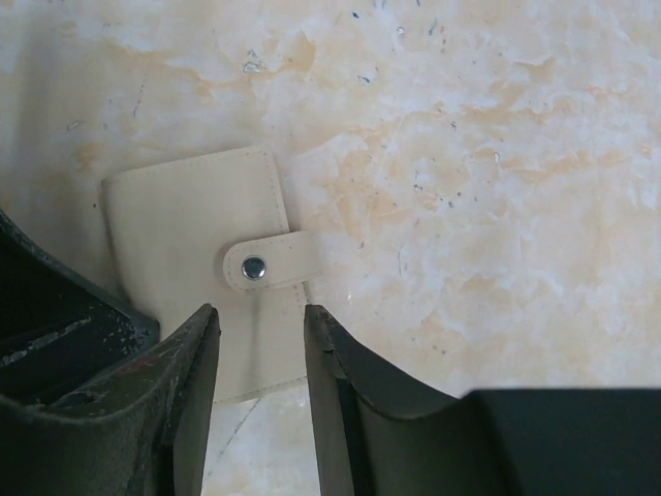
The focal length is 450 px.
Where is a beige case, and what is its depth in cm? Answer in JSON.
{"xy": [193, 209], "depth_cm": 19.5}
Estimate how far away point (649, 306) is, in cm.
25.6
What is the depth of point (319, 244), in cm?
21.6
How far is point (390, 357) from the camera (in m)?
0.220
